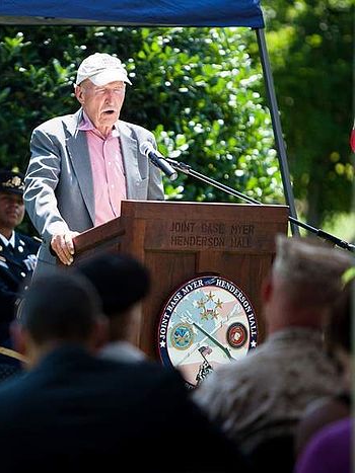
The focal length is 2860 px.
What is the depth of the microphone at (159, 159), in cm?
1246.9
